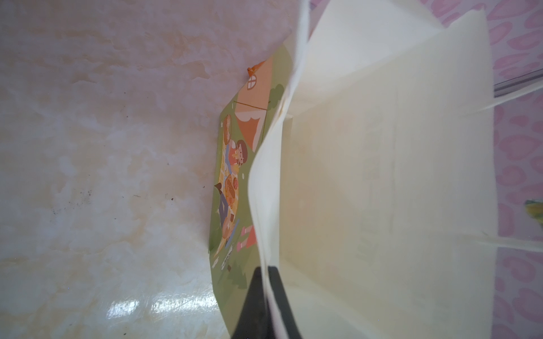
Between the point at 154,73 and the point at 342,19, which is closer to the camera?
the point at 342,19

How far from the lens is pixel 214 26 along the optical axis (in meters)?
0.32

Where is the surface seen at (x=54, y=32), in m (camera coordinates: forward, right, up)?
(0.235, -0.264, 0.159)

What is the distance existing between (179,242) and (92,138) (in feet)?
0.56

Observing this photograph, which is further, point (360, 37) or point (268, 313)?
point (360, 37)

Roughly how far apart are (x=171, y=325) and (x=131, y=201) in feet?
0.55

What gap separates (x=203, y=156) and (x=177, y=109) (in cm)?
7.5

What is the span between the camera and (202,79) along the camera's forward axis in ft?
0.99

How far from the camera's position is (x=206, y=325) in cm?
27.6

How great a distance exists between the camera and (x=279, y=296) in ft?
0.24

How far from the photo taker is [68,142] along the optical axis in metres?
0.23

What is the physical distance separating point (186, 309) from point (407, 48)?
35.5 cm

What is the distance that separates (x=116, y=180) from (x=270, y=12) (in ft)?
1.23

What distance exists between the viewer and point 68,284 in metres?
0.22

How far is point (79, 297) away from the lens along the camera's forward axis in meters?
0.23

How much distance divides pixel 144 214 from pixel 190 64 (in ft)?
0.72

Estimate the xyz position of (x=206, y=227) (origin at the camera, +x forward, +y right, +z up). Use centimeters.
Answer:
(28.6, -9.1, -8.3)

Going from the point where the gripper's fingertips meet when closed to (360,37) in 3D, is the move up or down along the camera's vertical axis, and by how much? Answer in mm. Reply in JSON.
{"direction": "up", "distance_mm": 117}

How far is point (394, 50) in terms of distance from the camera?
4.35 inches

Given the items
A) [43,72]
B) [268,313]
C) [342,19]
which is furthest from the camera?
[43,72]

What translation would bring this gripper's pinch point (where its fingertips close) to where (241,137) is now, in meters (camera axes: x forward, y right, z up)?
(0.037, -0.018, 0.071)

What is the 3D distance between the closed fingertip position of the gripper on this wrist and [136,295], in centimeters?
25.1

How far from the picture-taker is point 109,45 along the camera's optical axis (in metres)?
0.26

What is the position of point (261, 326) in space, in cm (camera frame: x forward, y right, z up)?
(6.2, -0.2, -4.8)

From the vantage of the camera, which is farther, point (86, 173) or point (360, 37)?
point (86, 173)

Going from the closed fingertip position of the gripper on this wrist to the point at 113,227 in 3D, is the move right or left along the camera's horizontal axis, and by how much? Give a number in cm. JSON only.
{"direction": "left", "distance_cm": 19.6}

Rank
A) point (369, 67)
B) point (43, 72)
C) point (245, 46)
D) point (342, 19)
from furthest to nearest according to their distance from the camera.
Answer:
point (245, 46), point (43, 72), point (369, 67), point (342, 19)
